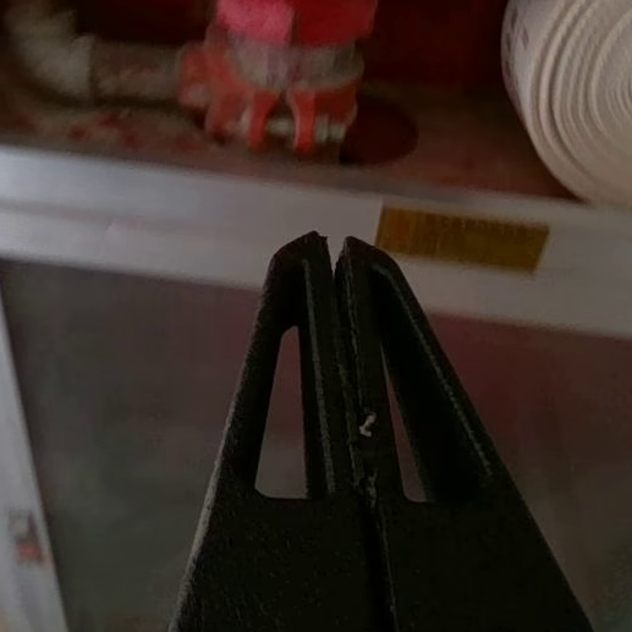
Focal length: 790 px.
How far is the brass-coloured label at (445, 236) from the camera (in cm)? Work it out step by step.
Actual size ≈ 9.5 cm
Edges: (376, 228), (547, 249)
Size in the image = sqrt((547 - 376)^2 + (249 - 228)^2) = 172 px
Depth = focal length * actual size / size in the image = 790 * 9.5 / 172 = 43.6 cm
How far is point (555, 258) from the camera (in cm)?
44.0
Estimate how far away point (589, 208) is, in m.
0.43
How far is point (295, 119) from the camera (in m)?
0.45
